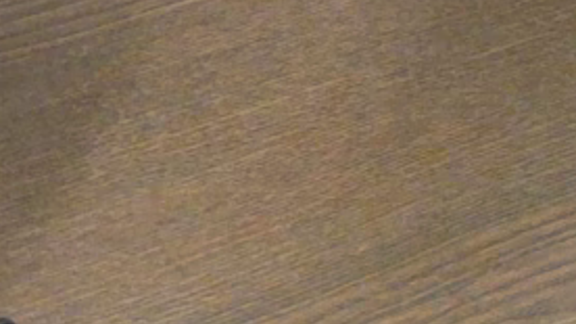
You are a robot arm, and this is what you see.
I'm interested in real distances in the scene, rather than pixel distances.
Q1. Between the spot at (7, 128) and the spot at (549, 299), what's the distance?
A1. 23.6cm

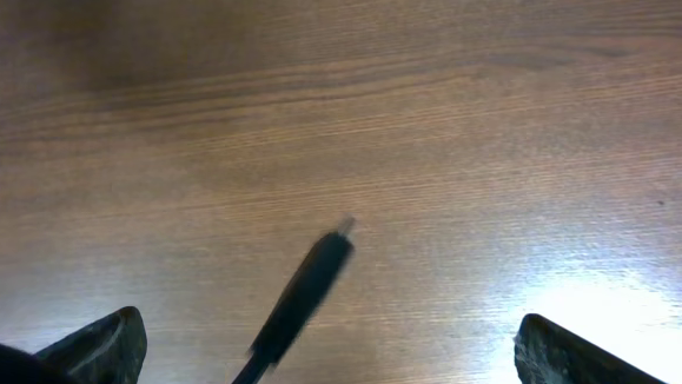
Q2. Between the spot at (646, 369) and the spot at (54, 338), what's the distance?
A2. 49.3cm

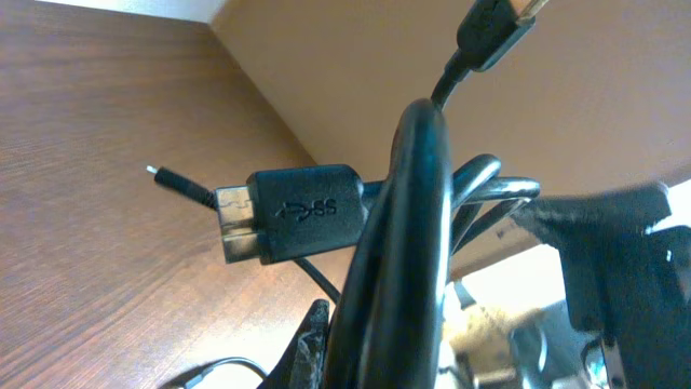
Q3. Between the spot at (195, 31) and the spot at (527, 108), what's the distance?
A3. 72.1cm

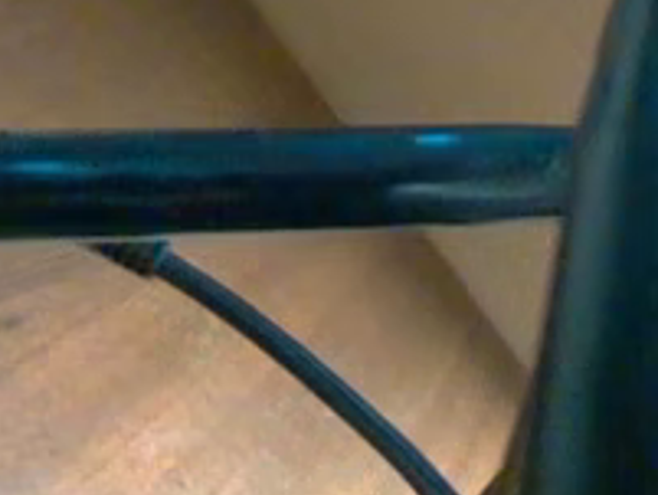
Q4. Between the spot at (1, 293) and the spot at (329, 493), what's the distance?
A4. 21.0cm

